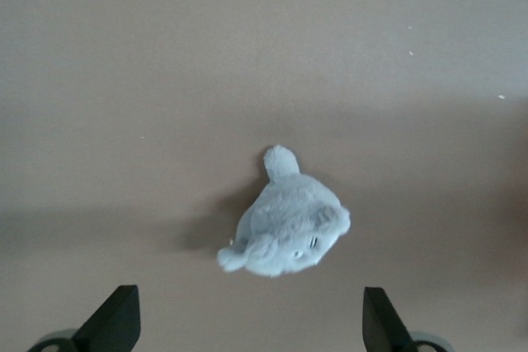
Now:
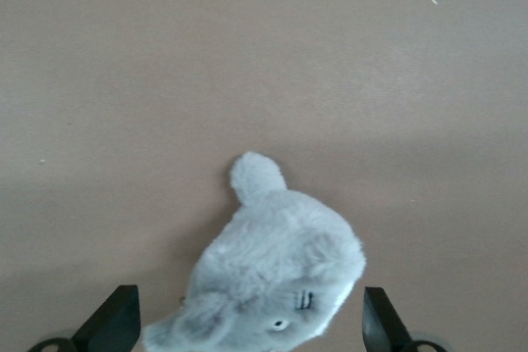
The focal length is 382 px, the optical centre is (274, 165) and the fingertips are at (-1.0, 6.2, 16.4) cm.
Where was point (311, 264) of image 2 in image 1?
[320, 222]
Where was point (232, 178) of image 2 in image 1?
[265, 162]
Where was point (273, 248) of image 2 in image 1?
[299, 211]
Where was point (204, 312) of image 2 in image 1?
[263, 244]
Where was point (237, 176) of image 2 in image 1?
[271, 161]
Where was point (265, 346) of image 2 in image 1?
[286, 266]
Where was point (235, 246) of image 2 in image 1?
[276, 207]
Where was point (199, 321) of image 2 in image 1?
[260, 248]
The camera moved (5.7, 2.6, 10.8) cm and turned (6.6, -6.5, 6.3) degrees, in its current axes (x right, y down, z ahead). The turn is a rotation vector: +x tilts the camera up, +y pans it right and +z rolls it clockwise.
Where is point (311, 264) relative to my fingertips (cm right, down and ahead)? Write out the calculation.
In image 1: (320, 222)
Lens distortion: small
With the camera's turn undone = (320, 222) rotated by (-6.6, 6.5, -6.3) degrees = (375, 262)
Shift in x = 375 − 311 = 64 px
Pixels from centre = 375 − 274 = 101 px
Depth = (focal length × move right − pixels from centre × move ahead) / shift = (382 × 5.7 − 101 × 10.8) / 64 = (2177.4 − 1090.8) / 64 = 1086.6 / 64 = 17.0 cm
Right of the camera = (x − centre x) × depth / focal length = (311 − 274) × 17.0 / 382 = 1.6 cm
Down from the camera = (y − centre y) × depth / focal length = (264 − 165) × 17.0 / 382 = 4.4 cm
Offset = (right, down, depth) − fingertips = (1.6, 4.4, 17.0) − (-1.0, 6.2, 16.4) = (2.6, -1.8, 0.6) cm
Between the fingers? maybe
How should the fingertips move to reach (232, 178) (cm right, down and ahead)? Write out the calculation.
In image 1: (265, 162)
Lens distortion: small
With the camera's turn undone = (265, 162) rotated by (-6.6, 6.5, -6.3) degrees = (311, 205)
Shift in x = 311 − 232 = 79 px
Pixels from centre = 311 − 274 = 37 px
Depth = (focal length × move right − pixels from centre × move ahead) / shift = (382 × 5.7 − 37 × 10.8) / 79 = (2177.4 − 399.6) / 79 = 1777.8 / 79 = 22.5 cm
Right of the camera = (x − centre x) × depth / focal length = (232 − 274) × 22.5 / 382 = -2.5 cm
Down from the camera = (y − centre y) × depth / focal length = (178 − 165) × 22.5 / 382 = 0.8 cm
Offset = (right, down, depth) − fingertips = (-2.5, 0.8, 22.5) − (-1.0, 6.2, 16.4) = (-1.5, -5.4, 6.1) cm
Between the fingers? no
